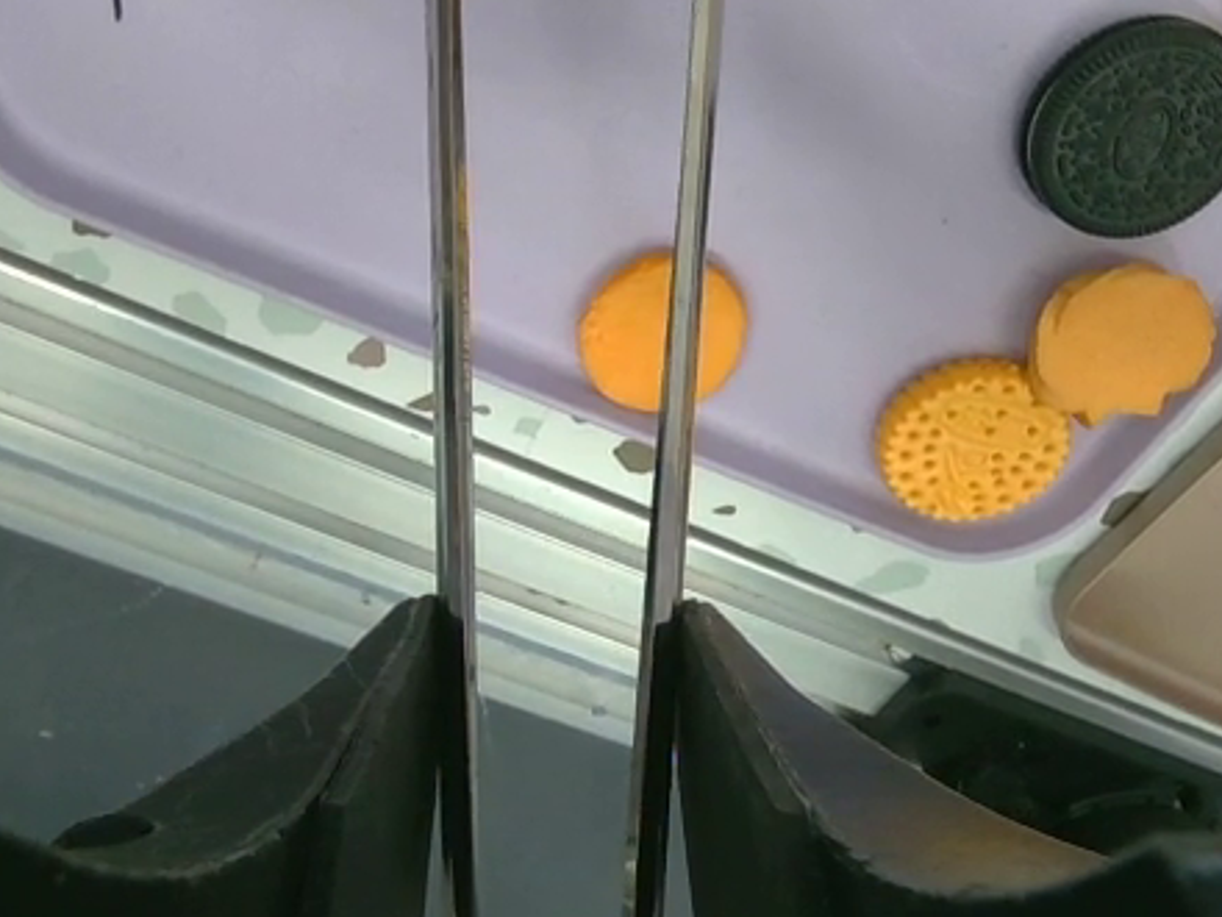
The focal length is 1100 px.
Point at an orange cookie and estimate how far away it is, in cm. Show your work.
Pixel: (970, 445)
Edge pixels: (887, 482), (1039, 406)
Size in the image = √((1039 − 887)² + (482 − 406)²) = 170 px
True size ≈ 4.2 cm
Depth = focal length × true size / size in the image = 1100 × 4.2 / 170 = 27.2 cm
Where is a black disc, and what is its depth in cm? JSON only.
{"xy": [1142, 120], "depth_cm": 22.9}
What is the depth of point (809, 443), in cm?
29.6
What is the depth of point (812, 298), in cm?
26.9
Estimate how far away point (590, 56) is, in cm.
23.7
